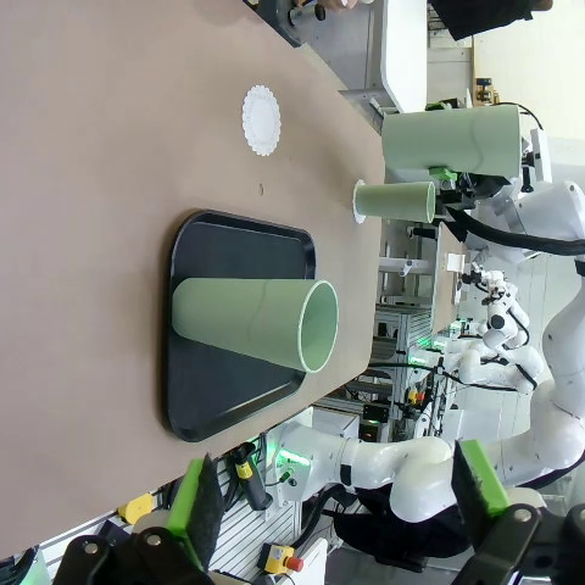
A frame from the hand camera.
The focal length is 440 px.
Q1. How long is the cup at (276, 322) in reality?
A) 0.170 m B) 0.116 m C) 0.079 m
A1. A

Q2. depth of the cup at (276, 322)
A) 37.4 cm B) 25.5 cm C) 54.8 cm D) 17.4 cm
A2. A

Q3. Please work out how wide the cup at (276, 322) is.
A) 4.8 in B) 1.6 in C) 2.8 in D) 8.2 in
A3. C

